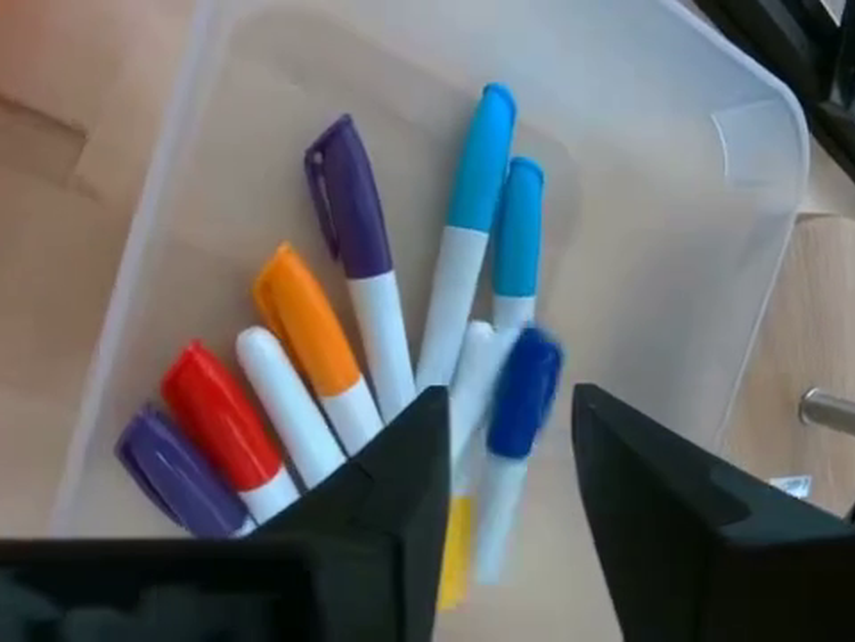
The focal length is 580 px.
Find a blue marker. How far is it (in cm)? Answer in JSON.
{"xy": [519, 225], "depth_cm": 16.0}
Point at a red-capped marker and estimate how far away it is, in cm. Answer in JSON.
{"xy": [207, 400], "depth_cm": 13.3}
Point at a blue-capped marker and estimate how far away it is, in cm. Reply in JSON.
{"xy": [480, 177], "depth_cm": 15.3}
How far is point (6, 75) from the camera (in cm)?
11.2
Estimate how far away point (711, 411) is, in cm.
18.8
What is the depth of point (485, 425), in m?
0.165
